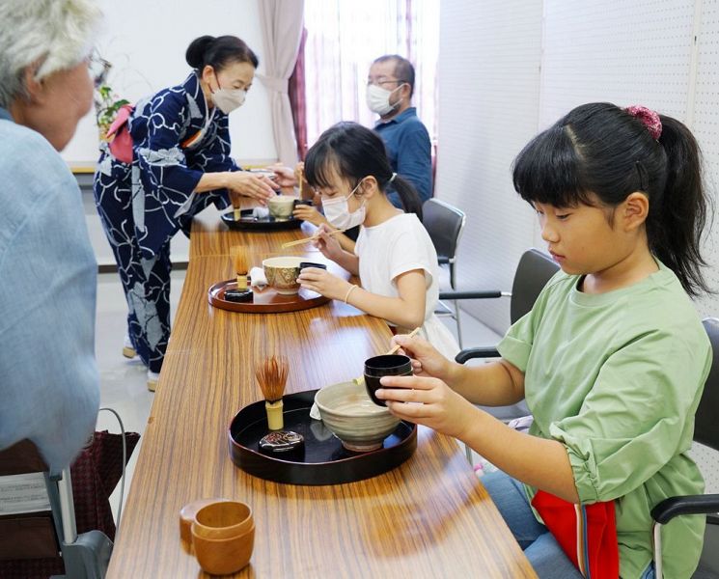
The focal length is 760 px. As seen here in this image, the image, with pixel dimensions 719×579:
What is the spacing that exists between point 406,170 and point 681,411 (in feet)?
8.33

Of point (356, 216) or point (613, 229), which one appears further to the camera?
point (356, 216)

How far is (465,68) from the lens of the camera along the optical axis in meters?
4.17

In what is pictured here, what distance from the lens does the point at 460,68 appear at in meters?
4.25

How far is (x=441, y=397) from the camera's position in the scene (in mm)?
1022

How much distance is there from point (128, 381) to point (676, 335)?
2.90 m

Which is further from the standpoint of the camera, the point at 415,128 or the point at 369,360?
the point at 415,128

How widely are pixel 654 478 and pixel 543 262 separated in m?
0.89

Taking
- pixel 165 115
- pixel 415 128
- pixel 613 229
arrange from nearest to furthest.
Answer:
pixel 613 229 → pixel 165 115 → pixel 415 128

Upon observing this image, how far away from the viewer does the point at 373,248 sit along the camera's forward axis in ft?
6.67

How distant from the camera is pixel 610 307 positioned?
1.18 metres

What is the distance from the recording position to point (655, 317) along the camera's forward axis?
3.64 feet

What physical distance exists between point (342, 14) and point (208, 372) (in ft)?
13.6

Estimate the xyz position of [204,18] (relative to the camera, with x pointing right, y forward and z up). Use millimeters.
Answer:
(-1030, 5016, 1795)

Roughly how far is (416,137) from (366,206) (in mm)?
1527

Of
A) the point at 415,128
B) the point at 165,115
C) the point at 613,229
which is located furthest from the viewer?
the point at 415,128

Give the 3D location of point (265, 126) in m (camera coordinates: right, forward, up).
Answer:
(-0.65, 5.27, 1.13)

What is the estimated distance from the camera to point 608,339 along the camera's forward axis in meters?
1.15

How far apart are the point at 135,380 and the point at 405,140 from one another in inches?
66.2

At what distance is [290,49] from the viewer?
5035 millimetres

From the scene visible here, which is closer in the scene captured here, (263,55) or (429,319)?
(429,319)

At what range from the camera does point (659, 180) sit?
1.16 metres

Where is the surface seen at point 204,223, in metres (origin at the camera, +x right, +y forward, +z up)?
(-0.63, 3.06, 0.27)
